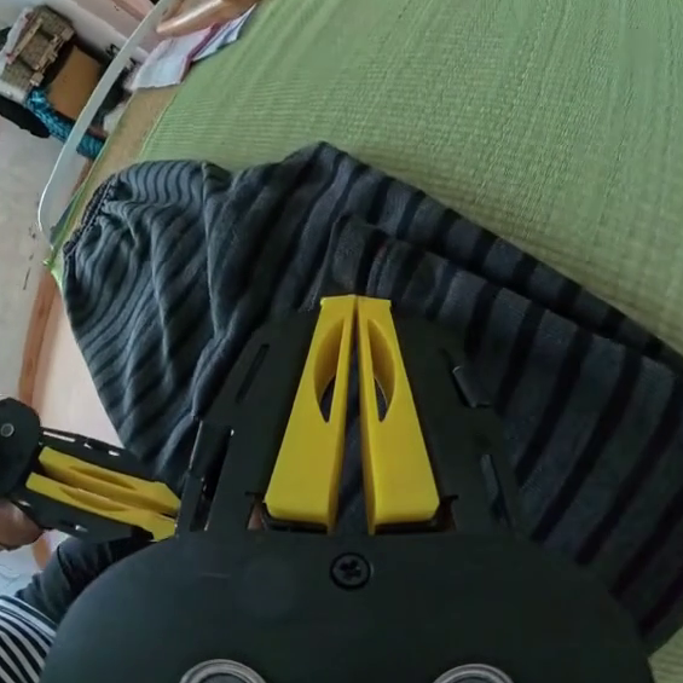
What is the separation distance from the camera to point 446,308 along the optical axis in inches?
10.32

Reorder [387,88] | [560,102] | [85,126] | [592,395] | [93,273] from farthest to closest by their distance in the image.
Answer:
[85,126] → [93,273] → [387,88] → [560,102] → [592,395]

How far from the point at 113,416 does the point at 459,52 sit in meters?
0.76

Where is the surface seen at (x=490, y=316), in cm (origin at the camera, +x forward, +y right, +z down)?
(24.1, 11.1, -1.8)

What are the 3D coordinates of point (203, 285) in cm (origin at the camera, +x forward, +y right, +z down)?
(46.7, -19.9, -7.7)

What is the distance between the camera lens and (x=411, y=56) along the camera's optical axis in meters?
0.39

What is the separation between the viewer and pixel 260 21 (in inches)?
23.93

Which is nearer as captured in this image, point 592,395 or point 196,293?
point 592,395

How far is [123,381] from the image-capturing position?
1.661 feet

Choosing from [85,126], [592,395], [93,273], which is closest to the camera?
[592,395]

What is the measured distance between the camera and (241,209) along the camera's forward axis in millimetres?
396

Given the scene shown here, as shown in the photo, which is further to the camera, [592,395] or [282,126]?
[282,126]

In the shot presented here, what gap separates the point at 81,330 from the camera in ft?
1.94

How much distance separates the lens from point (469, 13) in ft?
1.12

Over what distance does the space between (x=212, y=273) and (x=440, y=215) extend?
11.44 inches

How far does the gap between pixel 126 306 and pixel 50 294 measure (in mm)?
4360

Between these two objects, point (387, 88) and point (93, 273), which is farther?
point (93, 273)

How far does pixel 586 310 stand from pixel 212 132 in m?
0.73

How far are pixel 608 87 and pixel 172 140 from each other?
876mm

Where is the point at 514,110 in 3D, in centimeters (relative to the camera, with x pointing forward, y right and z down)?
(31.0, 20.2, -26.7)

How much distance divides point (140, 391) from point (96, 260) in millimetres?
318

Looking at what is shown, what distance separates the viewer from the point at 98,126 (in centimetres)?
227.8

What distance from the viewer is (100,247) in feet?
1.92
